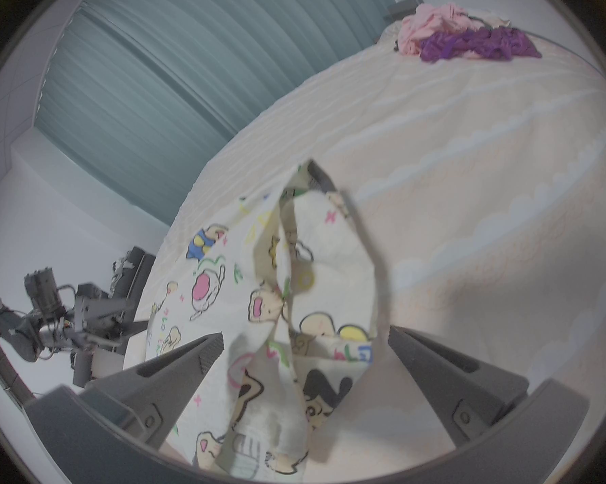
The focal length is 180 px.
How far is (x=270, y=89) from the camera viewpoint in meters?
1.089

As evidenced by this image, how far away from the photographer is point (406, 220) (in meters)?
0.106

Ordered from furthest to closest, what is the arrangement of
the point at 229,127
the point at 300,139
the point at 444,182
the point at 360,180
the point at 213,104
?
the point at 229,127 > the point at 213,104 > the point at 300,139 > the point at 360,180 > the point at 444,182

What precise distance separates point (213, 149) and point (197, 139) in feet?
0.565

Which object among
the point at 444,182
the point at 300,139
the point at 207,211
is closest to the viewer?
the point at 444,182

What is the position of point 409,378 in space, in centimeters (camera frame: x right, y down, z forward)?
(5.0, 6.3, 6.1)

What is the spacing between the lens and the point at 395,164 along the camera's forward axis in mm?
134

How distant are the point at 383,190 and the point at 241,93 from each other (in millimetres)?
1559

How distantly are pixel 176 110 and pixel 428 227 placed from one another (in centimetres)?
183.7

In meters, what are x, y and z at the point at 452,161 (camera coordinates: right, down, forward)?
(0.114, -0.063, 0.103)

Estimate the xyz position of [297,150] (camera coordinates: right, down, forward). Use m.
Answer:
(-0.008, -0.149, 0.267)

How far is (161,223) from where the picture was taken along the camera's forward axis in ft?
6.317

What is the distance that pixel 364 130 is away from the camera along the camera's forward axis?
0.179 meters

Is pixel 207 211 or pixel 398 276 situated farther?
pixel 207 211

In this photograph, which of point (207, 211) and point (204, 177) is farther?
point (204, 177)

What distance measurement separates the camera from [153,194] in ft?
5.291

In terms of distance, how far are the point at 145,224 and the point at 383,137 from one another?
101.00 inches

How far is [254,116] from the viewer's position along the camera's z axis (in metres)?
1.240

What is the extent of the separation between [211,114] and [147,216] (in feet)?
5.036

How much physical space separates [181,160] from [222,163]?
1200 mm

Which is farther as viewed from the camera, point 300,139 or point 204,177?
point 204,177

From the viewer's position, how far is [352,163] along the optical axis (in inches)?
6.43

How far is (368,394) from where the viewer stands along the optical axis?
66 millimetres
